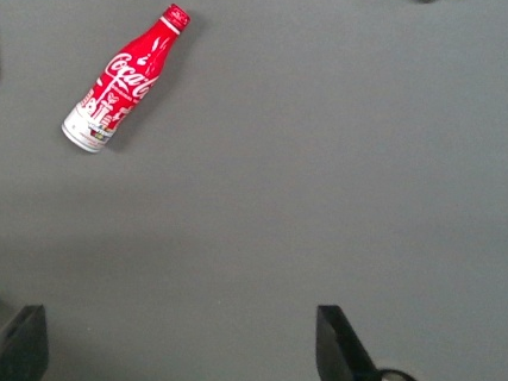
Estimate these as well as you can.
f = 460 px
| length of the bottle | 7 inches |
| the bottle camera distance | 19 inches |
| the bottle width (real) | 2 inches |
